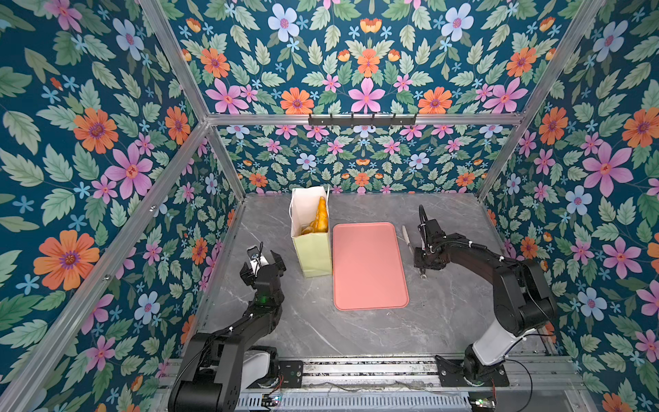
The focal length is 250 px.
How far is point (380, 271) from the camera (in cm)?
97.0
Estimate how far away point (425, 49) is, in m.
0.775
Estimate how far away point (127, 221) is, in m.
0.640
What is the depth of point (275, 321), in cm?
67.0
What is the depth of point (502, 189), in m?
1.115
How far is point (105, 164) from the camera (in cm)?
58.9
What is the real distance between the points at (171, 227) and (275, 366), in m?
0.537
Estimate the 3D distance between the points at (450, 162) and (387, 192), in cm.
31.5
